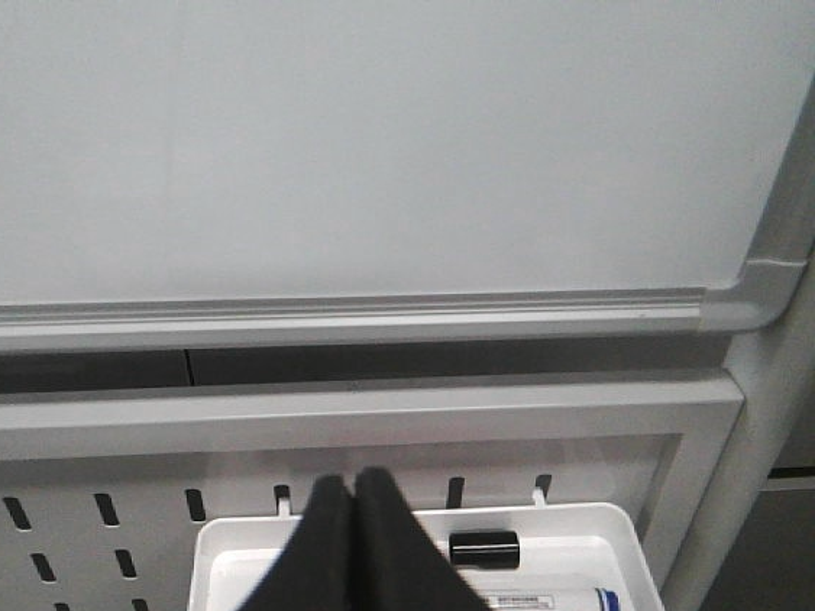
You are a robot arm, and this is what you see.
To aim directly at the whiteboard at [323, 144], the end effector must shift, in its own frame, up.
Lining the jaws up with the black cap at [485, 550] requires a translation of 2.4 in right and 5.5 in down.
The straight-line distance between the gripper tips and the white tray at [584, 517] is 9.9 in.
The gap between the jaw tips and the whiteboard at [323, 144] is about 5.2 in.
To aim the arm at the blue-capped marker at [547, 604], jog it 3.3 in right and 5.9 in down.
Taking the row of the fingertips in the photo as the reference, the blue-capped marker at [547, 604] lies below it.
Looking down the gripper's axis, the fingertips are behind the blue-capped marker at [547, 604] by 6.0 in.
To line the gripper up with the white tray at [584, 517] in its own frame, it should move 4.3 in right and 5.1 in down.
